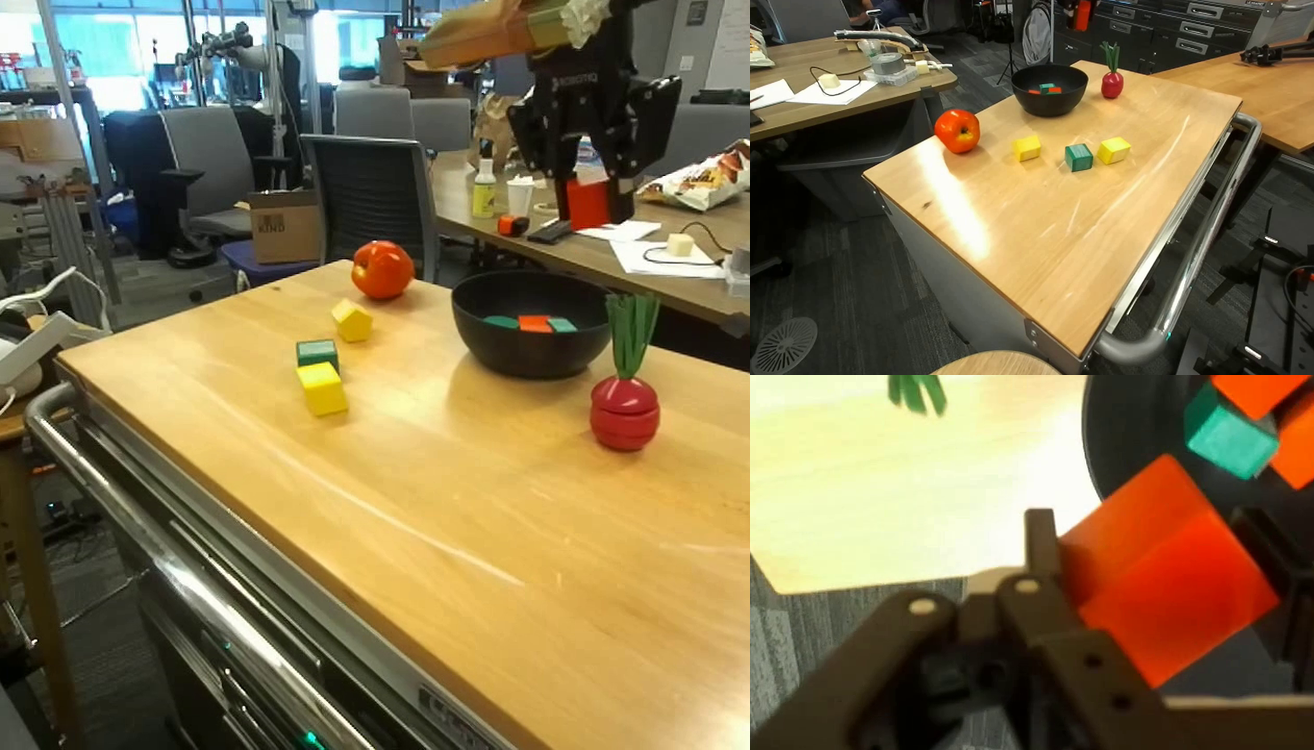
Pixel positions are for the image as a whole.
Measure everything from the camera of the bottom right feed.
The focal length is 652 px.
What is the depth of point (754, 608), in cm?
177.1
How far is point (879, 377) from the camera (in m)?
0.321
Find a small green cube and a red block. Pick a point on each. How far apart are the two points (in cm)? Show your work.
Small green cube: pixel (1232, 439), depth ≈ 28.2 cm
Red block: pixel (1183, 600), depth ≈ 14.1 cm
Offset in the image plane ≈ 7.5 cm
Depth offset = 28.2 - 14.1 = 14.1 cm
Distance = √(offset in the image plane² + depth offset²) = √(7.5² + 14.1²) = 16.0 cm
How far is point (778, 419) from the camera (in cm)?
34.1
